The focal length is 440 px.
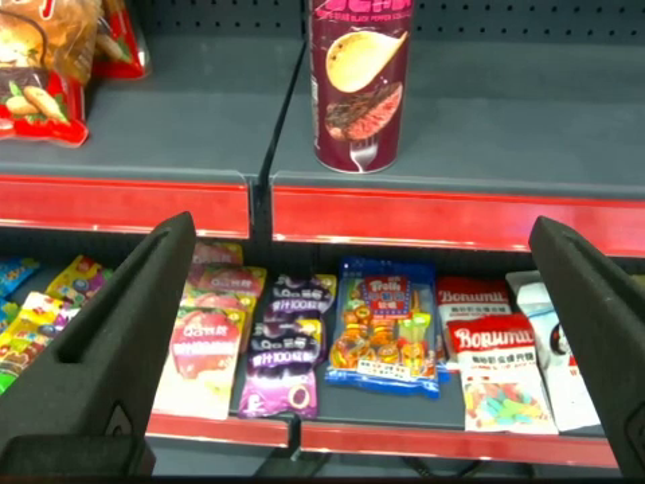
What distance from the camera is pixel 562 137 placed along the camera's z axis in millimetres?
356

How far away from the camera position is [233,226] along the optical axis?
32.1 cm

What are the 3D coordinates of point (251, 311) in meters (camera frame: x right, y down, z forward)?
(-0.107, 0.108, 0.680)

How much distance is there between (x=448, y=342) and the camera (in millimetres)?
646

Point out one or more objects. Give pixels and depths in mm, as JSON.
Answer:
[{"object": "maroon can", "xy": [360, 81], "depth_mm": 273}]

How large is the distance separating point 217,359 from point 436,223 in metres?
0.436

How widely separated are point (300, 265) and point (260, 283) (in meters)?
0.078

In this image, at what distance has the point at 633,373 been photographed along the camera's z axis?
86 millimetres

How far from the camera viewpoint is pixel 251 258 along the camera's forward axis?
77.1 centimetres

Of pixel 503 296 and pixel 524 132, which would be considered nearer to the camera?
pixel 524 132

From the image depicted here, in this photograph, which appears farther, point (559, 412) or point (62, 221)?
point (559, 412)

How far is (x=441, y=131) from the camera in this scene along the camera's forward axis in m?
0.365

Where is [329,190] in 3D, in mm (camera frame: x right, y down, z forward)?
(6, -36, 309)

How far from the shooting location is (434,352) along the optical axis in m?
0.632

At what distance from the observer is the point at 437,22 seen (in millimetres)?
511

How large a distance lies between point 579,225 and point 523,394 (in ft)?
1.245

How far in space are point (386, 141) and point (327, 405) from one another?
0.419m

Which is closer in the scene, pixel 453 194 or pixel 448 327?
pixel 453 194
